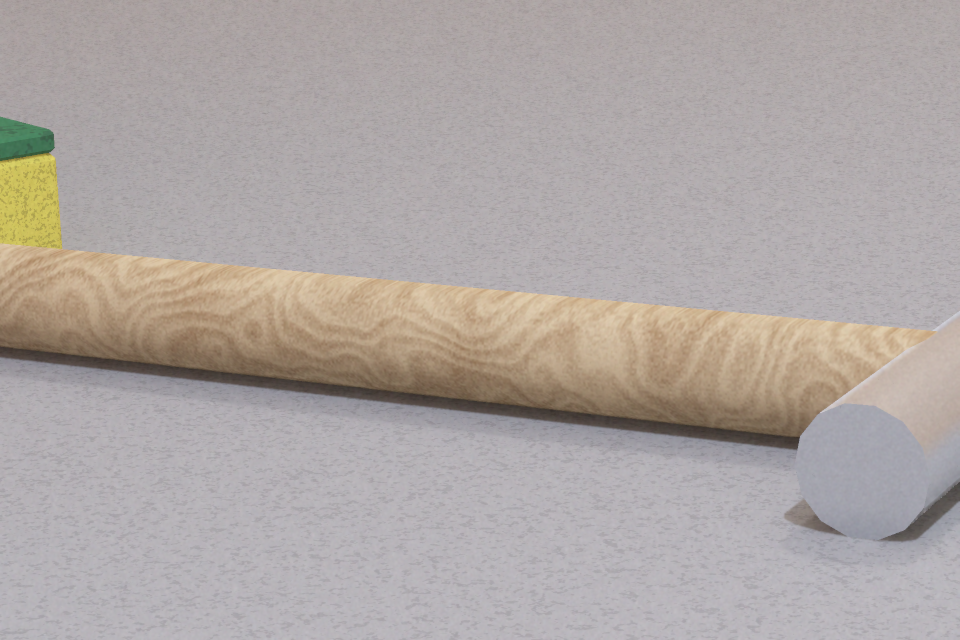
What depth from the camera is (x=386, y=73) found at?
1.064 meters

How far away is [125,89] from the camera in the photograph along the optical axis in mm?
1052

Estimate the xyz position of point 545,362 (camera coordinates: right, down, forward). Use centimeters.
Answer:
(1.4, 0.9, 62.2)

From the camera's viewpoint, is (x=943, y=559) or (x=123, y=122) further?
(x=123, y=122)

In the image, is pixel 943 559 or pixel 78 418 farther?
pixel 78 418

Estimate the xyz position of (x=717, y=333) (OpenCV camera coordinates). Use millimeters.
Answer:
(50, 3, 607)

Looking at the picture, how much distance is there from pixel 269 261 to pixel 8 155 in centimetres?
7.6

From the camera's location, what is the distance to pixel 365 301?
64.5cm

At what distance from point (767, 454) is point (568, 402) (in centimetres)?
4.8

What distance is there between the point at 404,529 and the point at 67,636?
0.078m

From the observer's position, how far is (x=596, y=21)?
3.818 ft

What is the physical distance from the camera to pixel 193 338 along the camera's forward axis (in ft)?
2.181

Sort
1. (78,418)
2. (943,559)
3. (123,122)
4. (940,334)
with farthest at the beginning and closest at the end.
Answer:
1. (123,122)
2. (78,418)
3. (940,334)
4. (943,559)

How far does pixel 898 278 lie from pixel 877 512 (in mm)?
203

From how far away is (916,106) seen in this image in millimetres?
965

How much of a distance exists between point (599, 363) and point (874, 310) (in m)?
0.119

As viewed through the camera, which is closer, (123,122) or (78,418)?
(78,418)

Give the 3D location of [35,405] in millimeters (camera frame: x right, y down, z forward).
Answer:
(-101, 19, 657)

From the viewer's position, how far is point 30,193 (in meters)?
0.789

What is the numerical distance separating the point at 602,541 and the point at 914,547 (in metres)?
0.059

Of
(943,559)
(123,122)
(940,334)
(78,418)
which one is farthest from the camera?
(123,122)

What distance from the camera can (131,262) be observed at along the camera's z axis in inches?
26.74

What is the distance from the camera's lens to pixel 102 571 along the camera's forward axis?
1.794 ft
